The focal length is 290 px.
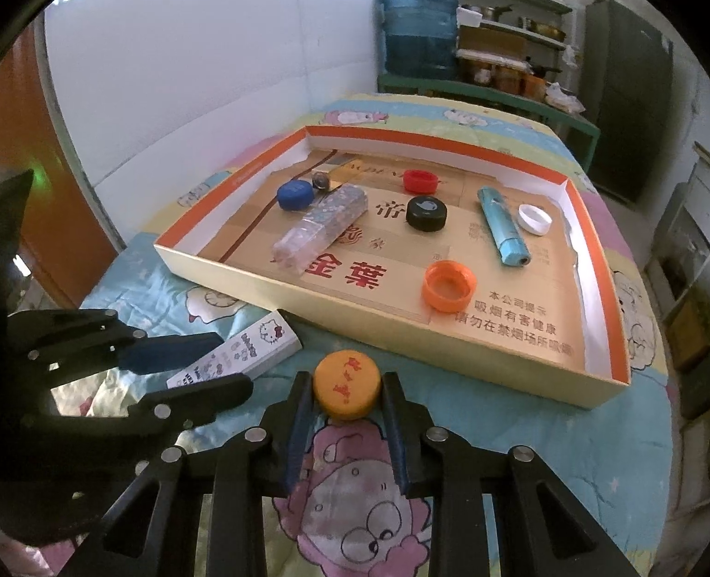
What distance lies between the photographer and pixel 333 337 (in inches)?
5.78

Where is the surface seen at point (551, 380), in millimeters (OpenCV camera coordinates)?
(91, 40, 103)

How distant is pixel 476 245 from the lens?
0.19 meters

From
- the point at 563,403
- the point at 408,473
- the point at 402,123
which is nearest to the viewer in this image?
the point at 408,473

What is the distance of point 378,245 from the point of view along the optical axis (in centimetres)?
19.0

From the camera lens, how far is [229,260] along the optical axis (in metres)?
0.19

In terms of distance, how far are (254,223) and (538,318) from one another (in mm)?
216

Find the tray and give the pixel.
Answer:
(622, 360)

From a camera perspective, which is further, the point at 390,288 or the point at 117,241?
the point at 117,241

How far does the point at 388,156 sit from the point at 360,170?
46 mm

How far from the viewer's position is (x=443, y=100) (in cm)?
54.6

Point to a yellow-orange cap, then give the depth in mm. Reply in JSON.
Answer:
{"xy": [346, 384], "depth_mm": 114}

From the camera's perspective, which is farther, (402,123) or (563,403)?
(402,123)

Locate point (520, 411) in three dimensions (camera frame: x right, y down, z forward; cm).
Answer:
(8.2, 5.9, 11.3)

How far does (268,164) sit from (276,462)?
10.44 inches

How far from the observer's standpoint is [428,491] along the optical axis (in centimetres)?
6.4

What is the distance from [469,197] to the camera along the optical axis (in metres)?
0.23

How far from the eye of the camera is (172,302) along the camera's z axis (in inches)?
6.60

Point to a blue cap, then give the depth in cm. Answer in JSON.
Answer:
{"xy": [296, 194], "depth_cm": 21.4}

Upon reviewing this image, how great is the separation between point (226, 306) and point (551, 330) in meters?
0.20
